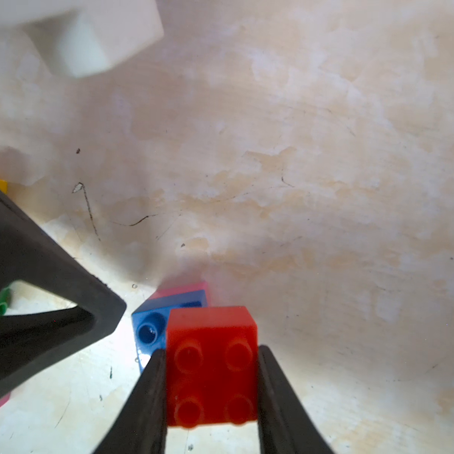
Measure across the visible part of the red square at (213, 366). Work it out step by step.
Actual size ≈ 3.0 cm
Opposite edges: (166, 367), (257, 366)
Size in pixels = √((257 - 166)² + (367 - 366)²) = 91 px
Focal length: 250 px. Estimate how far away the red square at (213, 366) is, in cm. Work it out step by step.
Depth = focal length · actual size / size in pixels = 250 · 3.0 / 91 = 8.2 cm
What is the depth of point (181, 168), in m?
0.15
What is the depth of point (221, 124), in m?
0.15
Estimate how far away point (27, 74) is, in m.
0.16
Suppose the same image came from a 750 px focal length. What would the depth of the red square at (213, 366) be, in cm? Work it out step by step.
Depth = focal length · actual size / size in pixels = 750 · 3.0 / 91 = 24.7 cm
